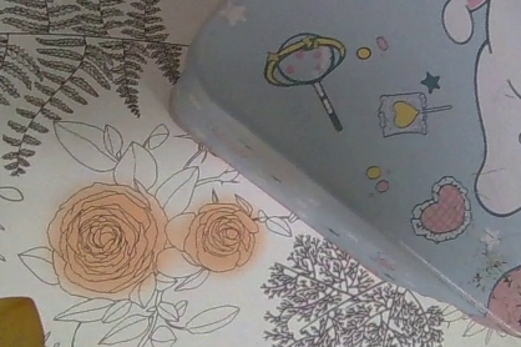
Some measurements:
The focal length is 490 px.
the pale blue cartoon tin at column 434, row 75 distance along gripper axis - 2.2 inches
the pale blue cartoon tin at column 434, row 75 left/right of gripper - Right
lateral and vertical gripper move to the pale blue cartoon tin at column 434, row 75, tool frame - 1.6 inches to the right and 1.2 inches up
